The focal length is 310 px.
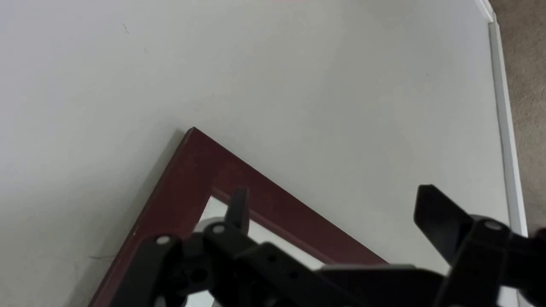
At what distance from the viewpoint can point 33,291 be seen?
0.183 m

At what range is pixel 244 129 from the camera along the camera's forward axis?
31.0 centimetres

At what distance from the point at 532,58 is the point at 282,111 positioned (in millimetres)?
1523

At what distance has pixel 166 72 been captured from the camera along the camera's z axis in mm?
271

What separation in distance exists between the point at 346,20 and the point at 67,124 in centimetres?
41.9

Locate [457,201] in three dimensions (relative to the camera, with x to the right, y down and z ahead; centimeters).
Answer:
(34.9, 9.0, 60.0)

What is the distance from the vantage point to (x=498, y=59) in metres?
1.096

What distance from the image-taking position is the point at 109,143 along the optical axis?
228 mm

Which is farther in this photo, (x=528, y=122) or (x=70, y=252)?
(x=528, y=122)

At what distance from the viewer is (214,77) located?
301 mm

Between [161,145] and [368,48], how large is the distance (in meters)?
0.392

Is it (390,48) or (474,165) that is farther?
(474,165)

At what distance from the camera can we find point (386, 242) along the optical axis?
0.419 meters

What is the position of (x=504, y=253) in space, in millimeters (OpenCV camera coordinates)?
(70, 30, 95)

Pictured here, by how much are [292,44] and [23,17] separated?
265 mm

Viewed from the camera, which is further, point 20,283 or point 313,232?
point 313,232

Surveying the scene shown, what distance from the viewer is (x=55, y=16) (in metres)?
0.226

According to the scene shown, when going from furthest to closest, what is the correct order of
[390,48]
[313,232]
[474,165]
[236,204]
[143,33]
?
1. [474,165]
2. [390,48]
3. [313,232]
4. [143,33]
5. [236,204]

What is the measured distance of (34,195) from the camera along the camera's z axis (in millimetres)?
194

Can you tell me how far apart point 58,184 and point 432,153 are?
1.872ft

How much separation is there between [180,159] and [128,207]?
0.051 metres

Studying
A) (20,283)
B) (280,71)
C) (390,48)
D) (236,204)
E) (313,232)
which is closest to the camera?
(236,204)

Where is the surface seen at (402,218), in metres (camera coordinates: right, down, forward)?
(0.187, 0.093, 0.457)
